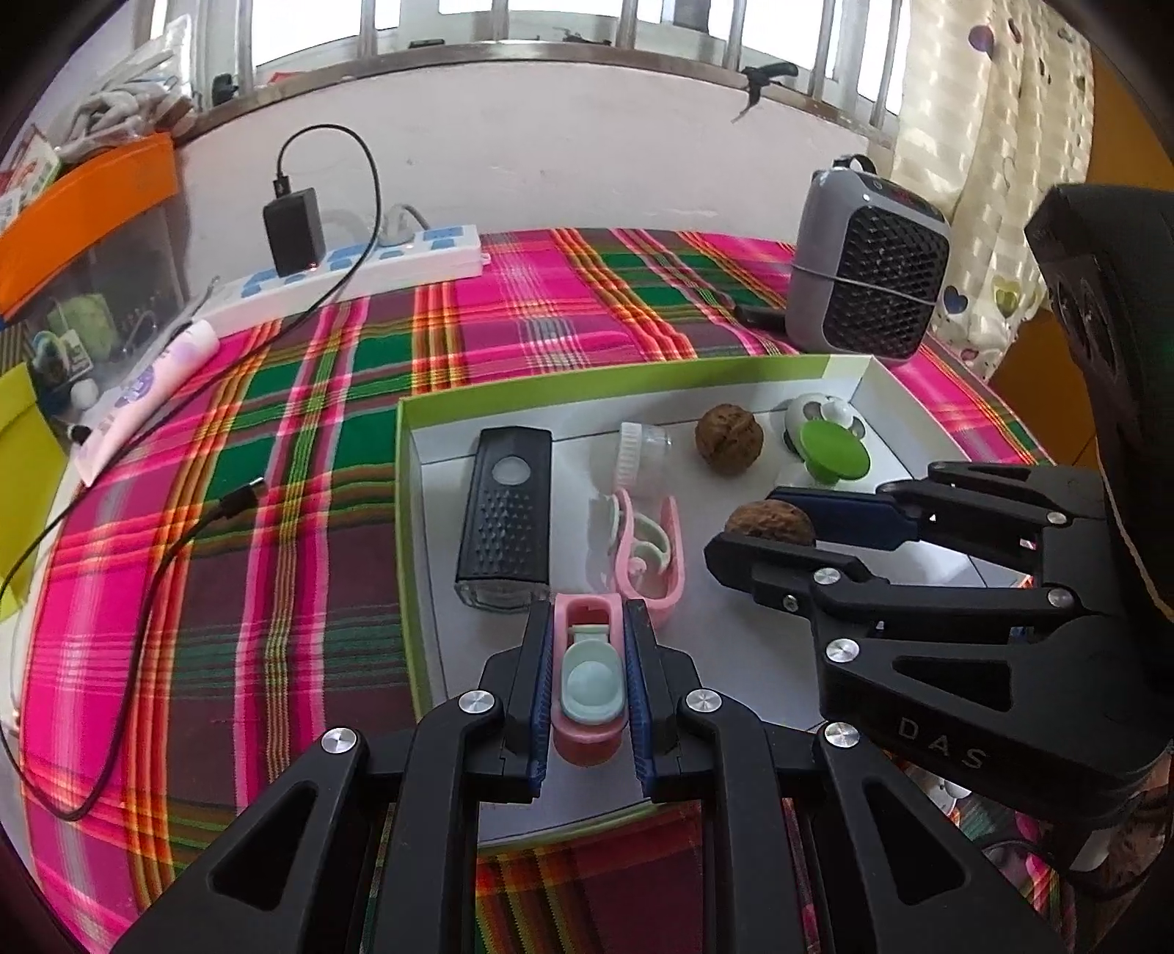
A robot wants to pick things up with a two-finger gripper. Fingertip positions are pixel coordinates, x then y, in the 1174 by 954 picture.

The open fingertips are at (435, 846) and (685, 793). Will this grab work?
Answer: Yes

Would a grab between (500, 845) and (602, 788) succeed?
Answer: No

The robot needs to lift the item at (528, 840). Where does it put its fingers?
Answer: [[548, 784], [577, 874]]

